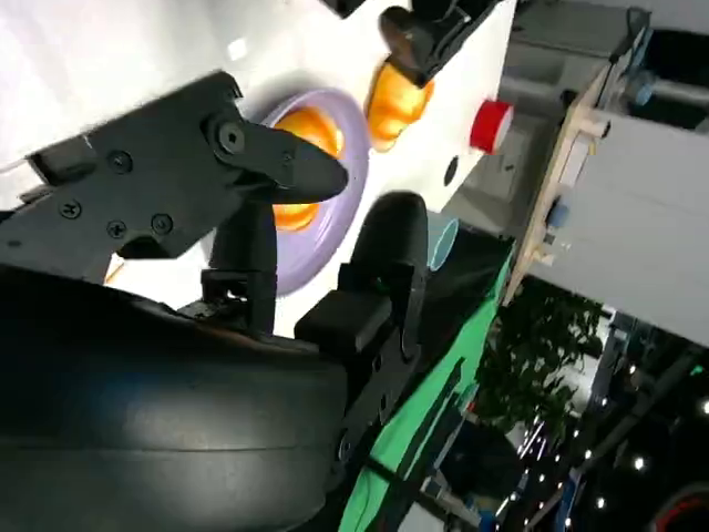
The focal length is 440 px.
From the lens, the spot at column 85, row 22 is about 20 centimetres away.
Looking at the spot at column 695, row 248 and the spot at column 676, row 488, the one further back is the spot at column 676, row 488.
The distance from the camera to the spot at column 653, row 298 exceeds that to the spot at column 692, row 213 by 36 centimetres.
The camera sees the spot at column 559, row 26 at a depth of 187 centimetres.
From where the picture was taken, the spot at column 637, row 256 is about 201 centimetres away.
